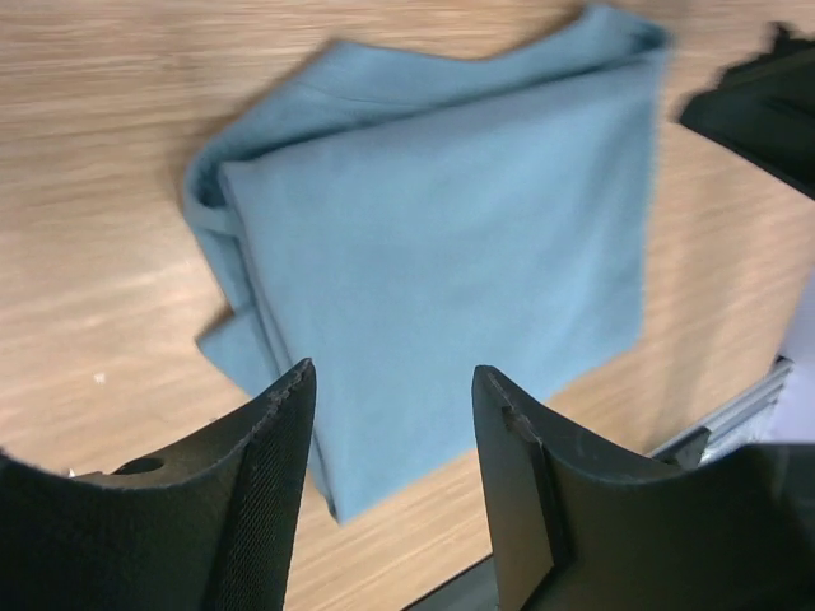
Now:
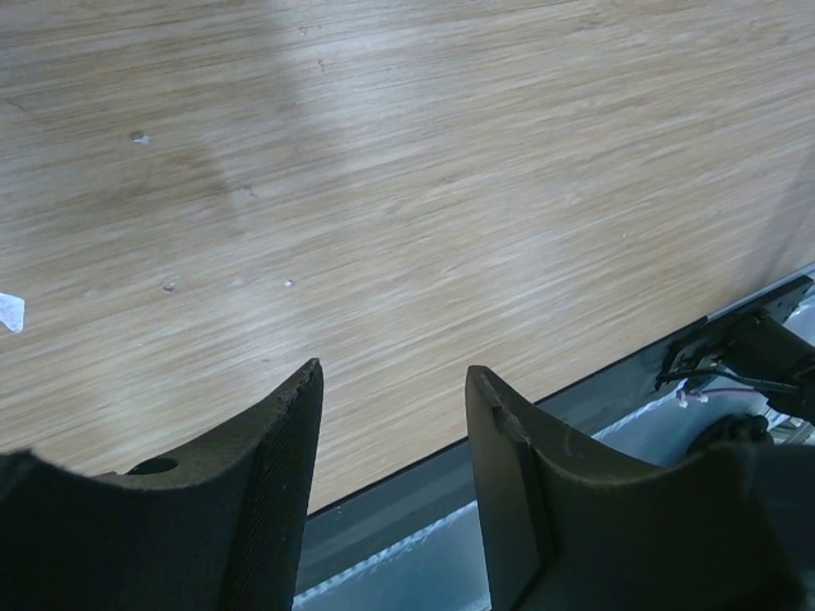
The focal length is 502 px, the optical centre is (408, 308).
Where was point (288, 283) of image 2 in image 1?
hidden
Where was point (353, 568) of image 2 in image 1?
out of view
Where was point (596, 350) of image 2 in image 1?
hidden
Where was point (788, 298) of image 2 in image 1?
[692, 446]
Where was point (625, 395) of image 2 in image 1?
hidden
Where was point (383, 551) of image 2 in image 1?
out of view
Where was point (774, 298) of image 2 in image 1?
[678, 449]
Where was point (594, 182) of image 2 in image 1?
hidden
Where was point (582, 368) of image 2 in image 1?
hidden
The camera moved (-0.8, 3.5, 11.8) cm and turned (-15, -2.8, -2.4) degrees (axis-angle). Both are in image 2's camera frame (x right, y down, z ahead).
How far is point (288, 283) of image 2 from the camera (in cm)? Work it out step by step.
Match in image 1: hidden, so can't triangulate
Depth ≈ 20.3 cm
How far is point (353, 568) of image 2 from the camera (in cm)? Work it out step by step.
Match in image 1: out of view, so can't triangulate
Depth ≈ 41.4 cm
